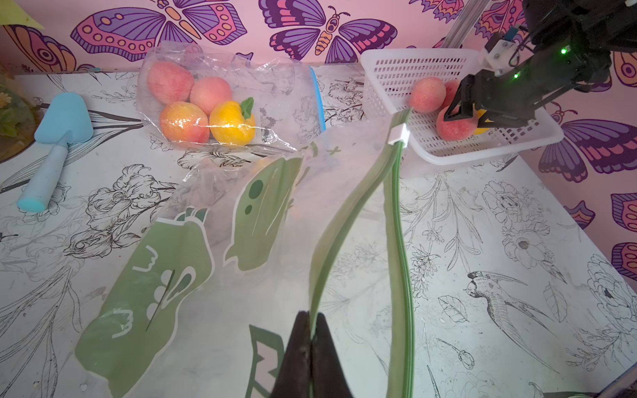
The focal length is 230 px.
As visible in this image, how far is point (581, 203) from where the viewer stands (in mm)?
527

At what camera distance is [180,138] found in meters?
0.345

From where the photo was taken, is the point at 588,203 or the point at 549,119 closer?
the point at 549,119

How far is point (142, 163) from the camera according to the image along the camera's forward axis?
1.184ft

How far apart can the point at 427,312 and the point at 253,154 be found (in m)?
0.363

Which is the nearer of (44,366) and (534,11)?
(44,366)

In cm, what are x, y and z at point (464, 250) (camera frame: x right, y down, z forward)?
(25.3, 8.2, 41.7)

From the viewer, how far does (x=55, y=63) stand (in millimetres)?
414

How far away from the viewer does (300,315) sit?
0.296 feet

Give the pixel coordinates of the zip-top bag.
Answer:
(259,205)

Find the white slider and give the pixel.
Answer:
(397, 133)

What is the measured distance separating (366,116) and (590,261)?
0.499 m

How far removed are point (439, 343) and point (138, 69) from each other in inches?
27.86

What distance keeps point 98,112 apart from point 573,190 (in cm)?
95.7

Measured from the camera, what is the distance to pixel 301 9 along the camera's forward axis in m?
0.493

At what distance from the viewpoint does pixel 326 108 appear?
512 millimetres

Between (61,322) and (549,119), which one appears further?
(549,119)

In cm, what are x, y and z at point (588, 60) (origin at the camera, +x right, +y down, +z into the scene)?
(32.3, -15.5, 28.6)

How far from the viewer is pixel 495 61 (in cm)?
42.3
